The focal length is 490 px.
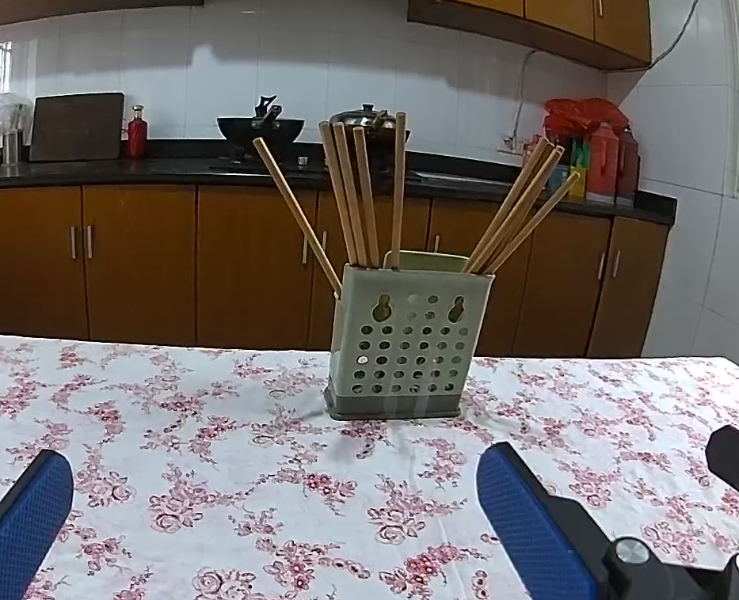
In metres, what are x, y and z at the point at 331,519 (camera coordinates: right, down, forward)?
(-0.021, 0.146, 0.303)

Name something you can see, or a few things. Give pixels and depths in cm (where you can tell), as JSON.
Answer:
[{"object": "floral tablecloth", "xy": [245, 509], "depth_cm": 29.9}, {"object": "wok", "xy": [260, 127]}, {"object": "pale green perforated utensil holder", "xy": [403, 348], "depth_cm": 42.3}]

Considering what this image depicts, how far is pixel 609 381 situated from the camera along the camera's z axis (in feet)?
1.929

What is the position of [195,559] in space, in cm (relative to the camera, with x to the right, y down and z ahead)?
(-9.7, 15.4, 24.6)

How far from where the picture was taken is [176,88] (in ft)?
5.817

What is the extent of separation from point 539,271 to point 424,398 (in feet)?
4.726

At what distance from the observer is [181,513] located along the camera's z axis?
28.1 cm

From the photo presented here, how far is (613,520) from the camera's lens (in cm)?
32.5

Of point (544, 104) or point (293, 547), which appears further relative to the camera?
point (544, 104)

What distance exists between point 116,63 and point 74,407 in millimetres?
1878

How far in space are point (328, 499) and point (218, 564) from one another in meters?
0.097

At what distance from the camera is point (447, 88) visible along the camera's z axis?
202.7 centimetres

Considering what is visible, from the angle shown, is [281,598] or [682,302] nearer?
[281,598]

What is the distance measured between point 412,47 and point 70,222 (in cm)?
156.3

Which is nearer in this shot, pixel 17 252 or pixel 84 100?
pixel 17 252

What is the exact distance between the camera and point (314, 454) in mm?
371

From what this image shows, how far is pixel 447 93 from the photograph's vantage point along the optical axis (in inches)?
80.04

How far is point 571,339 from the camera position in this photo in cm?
188.1
